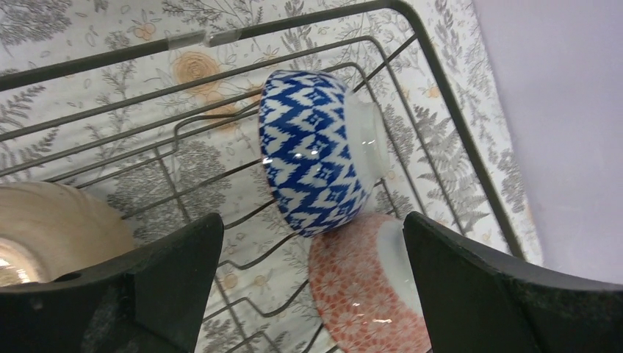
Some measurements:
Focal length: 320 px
Query: Is the pink patterned bowl at (364, 292) positioned less than 0.035 m from the arm's fingertips? (Y/N)
Result: N
Query: how far do I still have to push forward to be even with the blue-white patterned bowl at (323, 145)
Result: The blue-white patterned bowl at (323, 145): 0.040 m.
Query: Q: lateral offset of the blue-white patterned bowl at (323, 145) from the end effector's fingertips.
Result: Around 0.006 m to the right.
